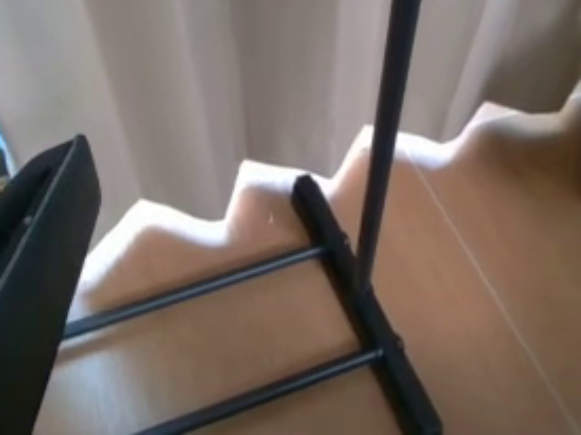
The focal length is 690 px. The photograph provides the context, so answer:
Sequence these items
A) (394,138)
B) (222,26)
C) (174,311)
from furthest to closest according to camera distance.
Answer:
1. (174,311)
2. (222,26)
3. (394,138)

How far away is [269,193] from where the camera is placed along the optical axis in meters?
1.024

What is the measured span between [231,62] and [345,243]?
28.8 centimetres

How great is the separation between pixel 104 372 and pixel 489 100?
68.9 centimetres

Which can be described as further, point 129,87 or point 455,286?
point 455,286

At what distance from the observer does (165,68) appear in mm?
734

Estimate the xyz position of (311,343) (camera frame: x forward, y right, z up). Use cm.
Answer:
(88.2, 2.7, -15.7)

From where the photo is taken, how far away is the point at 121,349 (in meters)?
0.879

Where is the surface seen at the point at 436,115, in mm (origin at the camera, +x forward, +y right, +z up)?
(1000, 213, 151)

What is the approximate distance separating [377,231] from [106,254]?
396 mm

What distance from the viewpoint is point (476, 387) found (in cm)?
85.0

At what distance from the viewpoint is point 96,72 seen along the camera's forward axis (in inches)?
29.76

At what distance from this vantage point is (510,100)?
3.489 ft

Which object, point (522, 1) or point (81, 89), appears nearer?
point (81, 89)

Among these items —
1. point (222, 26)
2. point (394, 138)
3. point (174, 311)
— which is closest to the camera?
point (394, 138)

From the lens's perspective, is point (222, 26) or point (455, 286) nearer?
point (222, 26)

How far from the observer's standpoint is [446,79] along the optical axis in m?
0.940

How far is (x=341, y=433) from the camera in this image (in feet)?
2.681

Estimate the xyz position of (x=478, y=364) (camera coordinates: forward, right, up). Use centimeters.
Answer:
(86.9, 23.5, -18.2)

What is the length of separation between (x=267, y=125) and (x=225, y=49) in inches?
6.28

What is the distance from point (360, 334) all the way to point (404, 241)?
0.167 m

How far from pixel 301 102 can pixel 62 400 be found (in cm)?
46.5

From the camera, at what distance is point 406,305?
0.918 m
